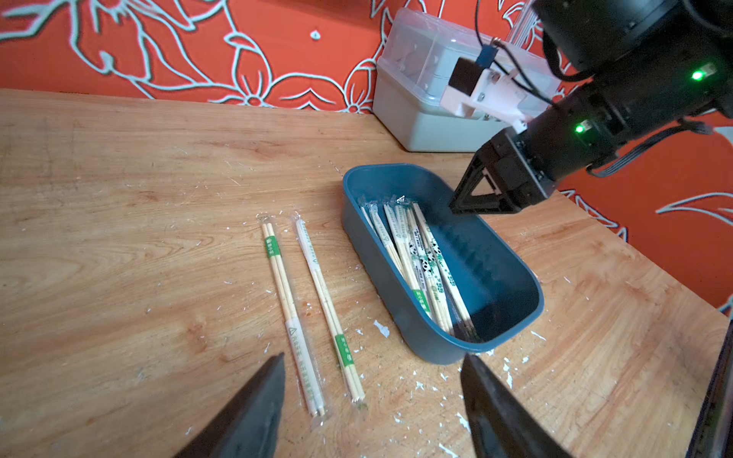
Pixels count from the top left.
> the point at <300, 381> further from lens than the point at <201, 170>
nope
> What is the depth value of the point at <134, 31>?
392 mm
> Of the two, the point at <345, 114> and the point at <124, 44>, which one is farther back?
the point at <345, 114>
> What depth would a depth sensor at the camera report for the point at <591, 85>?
197 mm
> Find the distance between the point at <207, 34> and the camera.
430 mm
